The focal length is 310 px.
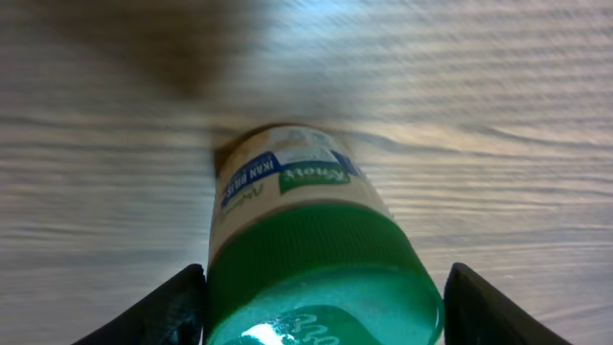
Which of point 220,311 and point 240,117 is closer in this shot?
point 220,311

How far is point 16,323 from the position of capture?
6.58 inches

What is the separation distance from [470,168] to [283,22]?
0.124 metres

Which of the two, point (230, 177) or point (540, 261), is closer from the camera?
point (230, 177)

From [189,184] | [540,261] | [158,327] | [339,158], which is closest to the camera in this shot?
[158,327]

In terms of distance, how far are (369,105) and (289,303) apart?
0.096 meters

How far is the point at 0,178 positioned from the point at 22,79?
4.6 cm

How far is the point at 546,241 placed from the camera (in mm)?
215

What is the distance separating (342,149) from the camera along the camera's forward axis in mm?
135

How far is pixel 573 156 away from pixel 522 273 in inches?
3.84

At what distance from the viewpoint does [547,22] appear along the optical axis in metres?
0.137

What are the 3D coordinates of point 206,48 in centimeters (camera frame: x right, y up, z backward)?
(-3.9, 4.8, -11.8)

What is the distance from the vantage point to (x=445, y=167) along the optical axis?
167 mm

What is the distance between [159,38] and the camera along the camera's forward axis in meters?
0.113

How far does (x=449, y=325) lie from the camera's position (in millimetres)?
87

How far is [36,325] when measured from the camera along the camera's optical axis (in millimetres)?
170

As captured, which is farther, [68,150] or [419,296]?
[68,150]

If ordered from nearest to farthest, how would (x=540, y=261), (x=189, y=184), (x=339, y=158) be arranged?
(x=339, y=158) → (x=189, y=184) → (x=540, y=261)

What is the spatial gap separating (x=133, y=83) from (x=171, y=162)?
0.036 metres

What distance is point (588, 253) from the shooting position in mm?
231

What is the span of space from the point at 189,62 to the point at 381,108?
84 mm

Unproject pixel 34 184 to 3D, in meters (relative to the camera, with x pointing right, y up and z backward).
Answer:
(-0.117, -0.005, -0.131)

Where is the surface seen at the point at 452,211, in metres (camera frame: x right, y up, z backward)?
(0.085, -0.022, -0.184)
